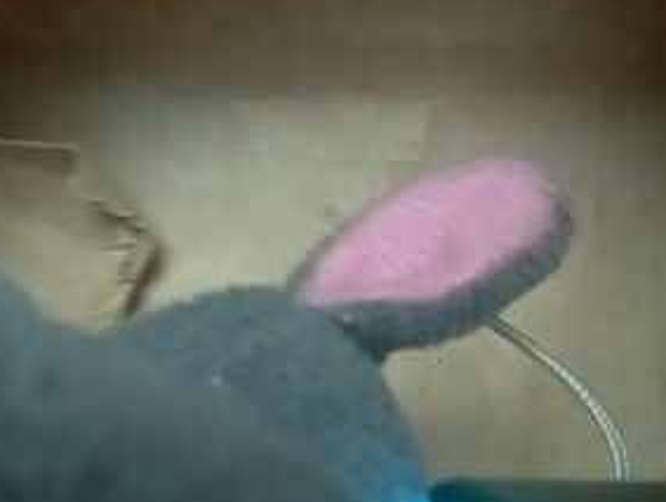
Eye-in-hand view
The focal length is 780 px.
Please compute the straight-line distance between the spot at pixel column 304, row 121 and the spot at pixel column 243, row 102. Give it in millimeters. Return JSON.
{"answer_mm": 12}
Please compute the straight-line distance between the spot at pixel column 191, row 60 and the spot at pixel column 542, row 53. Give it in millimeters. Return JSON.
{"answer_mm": 63}
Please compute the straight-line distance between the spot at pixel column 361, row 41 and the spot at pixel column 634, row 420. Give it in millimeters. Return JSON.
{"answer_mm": 81}
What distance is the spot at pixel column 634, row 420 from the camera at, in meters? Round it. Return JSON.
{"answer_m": 0.14}
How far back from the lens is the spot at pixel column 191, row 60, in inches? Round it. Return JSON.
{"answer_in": 6}
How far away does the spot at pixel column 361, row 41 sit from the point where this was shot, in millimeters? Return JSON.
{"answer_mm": 149}
